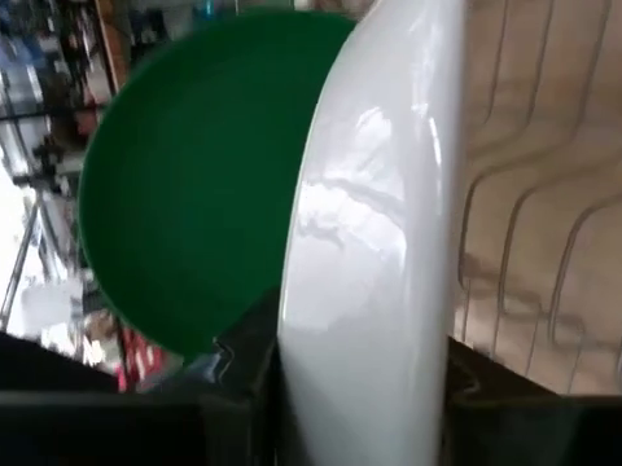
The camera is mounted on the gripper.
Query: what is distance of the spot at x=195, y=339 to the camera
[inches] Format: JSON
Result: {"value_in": 11.0}
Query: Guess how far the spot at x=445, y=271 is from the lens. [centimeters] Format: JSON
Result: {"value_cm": 6.4}
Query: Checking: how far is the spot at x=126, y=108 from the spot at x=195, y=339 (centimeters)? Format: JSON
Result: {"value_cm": 15.3}
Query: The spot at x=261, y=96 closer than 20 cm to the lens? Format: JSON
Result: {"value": false}
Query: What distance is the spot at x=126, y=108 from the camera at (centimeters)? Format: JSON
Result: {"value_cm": 21.9}
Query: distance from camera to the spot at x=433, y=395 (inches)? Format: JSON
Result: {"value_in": 2.5}
